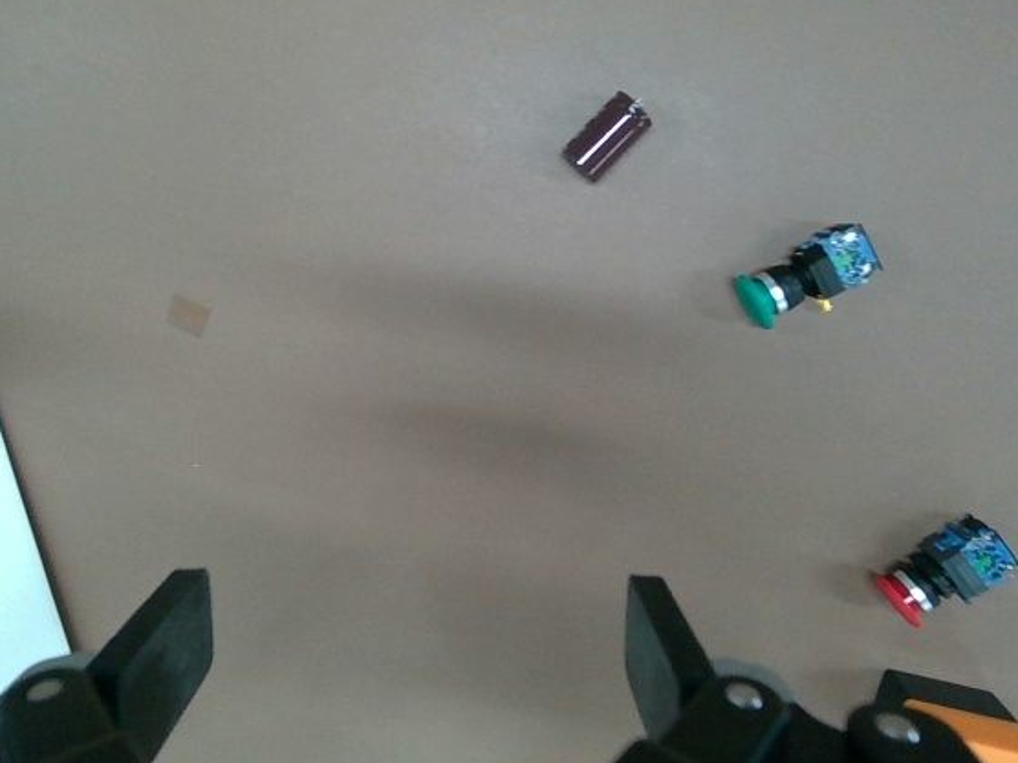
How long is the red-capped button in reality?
3 in
